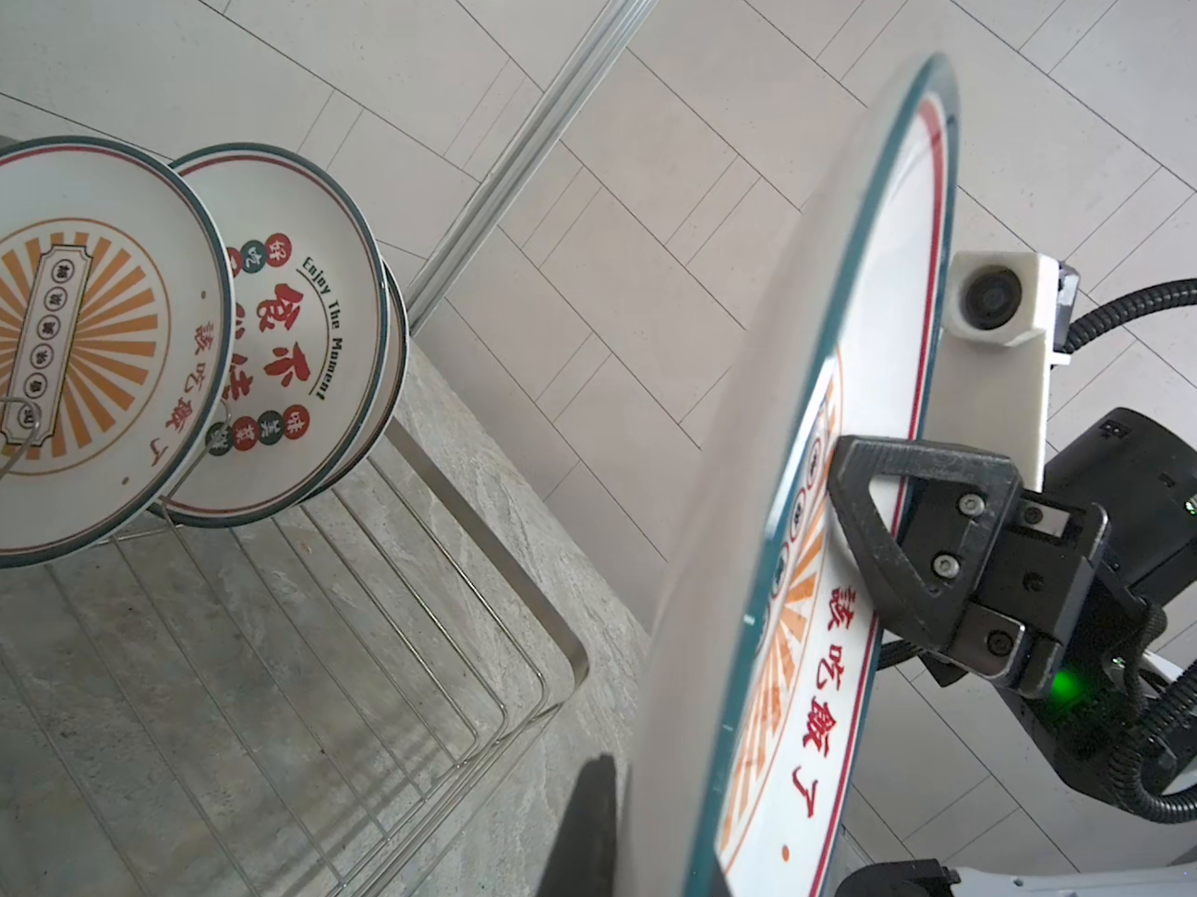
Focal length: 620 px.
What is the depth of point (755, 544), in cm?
7.1
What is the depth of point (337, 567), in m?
0.439
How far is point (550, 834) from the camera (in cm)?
40.9
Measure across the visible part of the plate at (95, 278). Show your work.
Real size ≈ 17.8 cm
Edges: (24, 564), (123, 143)
Apparent size = √((123 - 24)² + (564 - 143)²) = 432 px
